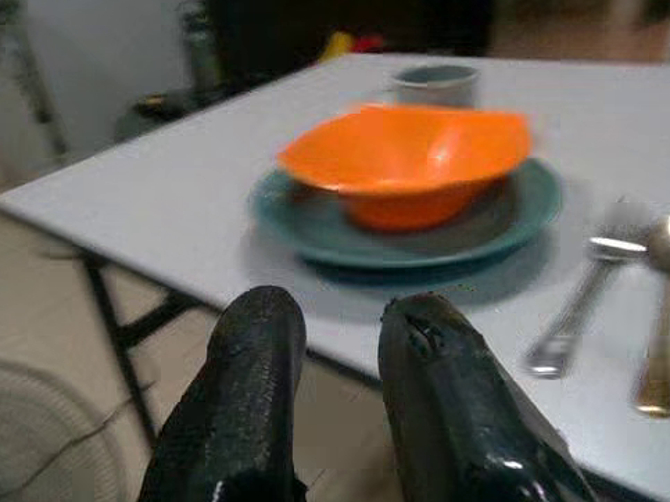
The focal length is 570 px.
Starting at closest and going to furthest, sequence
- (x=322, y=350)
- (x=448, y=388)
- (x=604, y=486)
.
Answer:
(x=448, y=388)
(x=604, y=486)
(x=322, y=350)

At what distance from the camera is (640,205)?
0.45 metres

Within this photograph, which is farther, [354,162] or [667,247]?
[354,162]

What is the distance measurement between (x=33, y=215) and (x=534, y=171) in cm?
47.9

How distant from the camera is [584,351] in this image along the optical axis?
314 millimetres

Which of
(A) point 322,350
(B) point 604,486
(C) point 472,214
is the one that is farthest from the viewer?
(C) point 472,214

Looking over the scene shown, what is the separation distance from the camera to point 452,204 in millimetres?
404

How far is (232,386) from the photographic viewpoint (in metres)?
0.07

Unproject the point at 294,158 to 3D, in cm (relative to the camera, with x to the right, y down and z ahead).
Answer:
(-3.2, -7.1, 44.1)

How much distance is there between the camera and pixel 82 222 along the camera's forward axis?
53.4cm

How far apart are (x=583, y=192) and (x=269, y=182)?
0.26m

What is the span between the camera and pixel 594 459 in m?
0.26

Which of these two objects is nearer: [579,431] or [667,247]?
[579,431]

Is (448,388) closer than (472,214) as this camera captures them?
Yes

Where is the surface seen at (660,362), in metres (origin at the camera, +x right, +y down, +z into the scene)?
(0.170, 0.059, 0.303)

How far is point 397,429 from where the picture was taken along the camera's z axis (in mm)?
80

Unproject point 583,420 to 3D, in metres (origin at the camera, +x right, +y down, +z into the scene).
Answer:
(0.119, 0.082, 0.276)

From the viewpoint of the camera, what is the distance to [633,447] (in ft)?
0.86

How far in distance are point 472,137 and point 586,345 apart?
21.2 cm

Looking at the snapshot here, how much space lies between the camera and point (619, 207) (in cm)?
45.4

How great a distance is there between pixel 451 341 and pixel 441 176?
40.8 cm

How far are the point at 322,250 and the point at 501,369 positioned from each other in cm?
30.5

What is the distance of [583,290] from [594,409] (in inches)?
3.97
